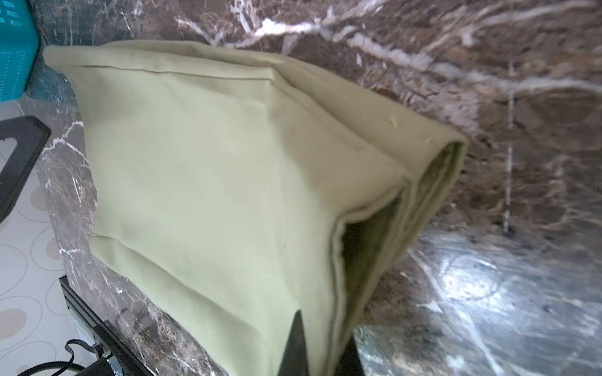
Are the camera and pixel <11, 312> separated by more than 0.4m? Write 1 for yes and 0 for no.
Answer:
1
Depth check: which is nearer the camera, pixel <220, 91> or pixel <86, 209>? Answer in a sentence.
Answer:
Pretty sure it's pixel <220, 91>.
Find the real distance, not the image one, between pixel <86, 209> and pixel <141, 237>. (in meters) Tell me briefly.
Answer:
Straight line: 0.220m.
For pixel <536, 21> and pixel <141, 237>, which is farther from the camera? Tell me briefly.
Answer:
pixel <141, 237>
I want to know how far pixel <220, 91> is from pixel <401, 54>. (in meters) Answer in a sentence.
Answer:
It comes to 0.102m.
